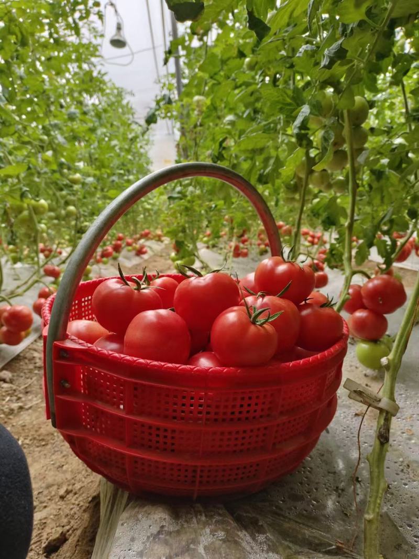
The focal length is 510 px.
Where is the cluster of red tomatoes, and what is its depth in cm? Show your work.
Pixel: (215, 317)
Edges: (67, 326), (338, 315)
Apparent size = √((338 - 67)² + (326 - 315)²) = 271 px
Physical size ≈ 33.9 cm
Distance from the camera = focal length × physical size / apparent size = 510 × 33.9 / 271 = 63.8 cm
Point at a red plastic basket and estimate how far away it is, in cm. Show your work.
Pixel: (181, 407)
Edges: (47, 376), (317, 439)
Apparent size = √((317 - 47)² + (439 - 376)²) = 277 px
Physical size ≈ 31.3 cm
Distance from the camera = focal length × physical size / apparent size = 510 × 31.3 / 277 = 57.6 cm
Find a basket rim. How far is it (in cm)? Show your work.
Pixel: (196, 369)
Edges: (44, 322), (343, 349)
Apparent size = √((343 - 44)² + (349 - 322)²) = 300 px
Physical size ≈ 32.4 cm
Distance from the camera = focal length × physical size / apparent size = 510 × 32.4 / 300 = 55.1 cm
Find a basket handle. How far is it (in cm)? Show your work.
Pixel: (112, 218)
Edges: (45, 355), (228, 169)
Apparent size = √((228 - 45)² + (355 - 169)²) = 261 px
Physical size ≈ 29.6 cm
Distance from the camera = focal length × physical size / apparent size = 510 × 29.6 / 261 = 57.8 cm
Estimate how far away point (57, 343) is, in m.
0.549
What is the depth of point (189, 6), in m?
0.504
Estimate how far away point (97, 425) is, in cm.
60.6
